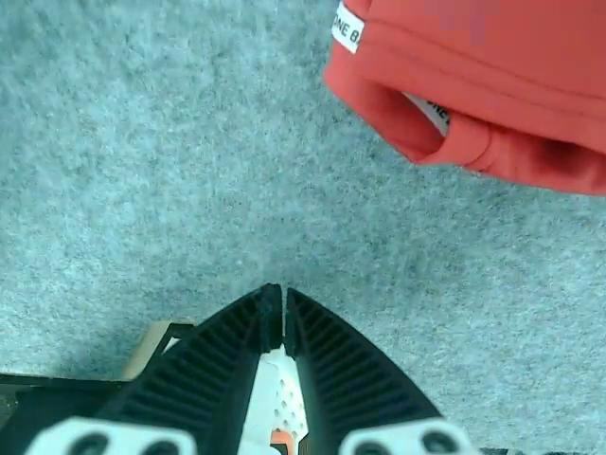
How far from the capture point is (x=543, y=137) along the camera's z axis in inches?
5.53

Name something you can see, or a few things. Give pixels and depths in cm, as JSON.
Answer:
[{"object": "red shirt", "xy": [492, 85], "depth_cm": 13.1}]

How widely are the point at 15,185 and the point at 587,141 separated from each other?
24.0 cm

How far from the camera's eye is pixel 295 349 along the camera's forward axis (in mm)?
116

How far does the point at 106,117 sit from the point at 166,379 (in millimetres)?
141

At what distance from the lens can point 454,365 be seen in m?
0.248

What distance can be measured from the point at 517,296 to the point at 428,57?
0.148 meters

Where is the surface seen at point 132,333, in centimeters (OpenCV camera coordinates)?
(-9.8, 6.3, 25.3)

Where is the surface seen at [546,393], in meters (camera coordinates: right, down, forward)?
(0.146, 0.100, 0.254)

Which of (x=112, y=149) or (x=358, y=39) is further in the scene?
(x=112, y=149)

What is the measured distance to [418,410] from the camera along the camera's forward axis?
8.3cm

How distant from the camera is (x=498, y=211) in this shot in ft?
0.659

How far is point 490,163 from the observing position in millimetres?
140

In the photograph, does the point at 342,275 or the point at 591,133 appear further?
the point at 342,275

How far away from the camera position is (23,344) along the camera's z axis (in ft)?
0.865

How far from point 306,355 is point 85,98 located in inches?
6.03

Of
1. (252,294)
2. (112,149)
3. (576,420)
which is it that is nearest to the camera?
(252,294)

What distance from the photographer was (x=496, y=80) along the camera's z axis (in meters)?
0.131
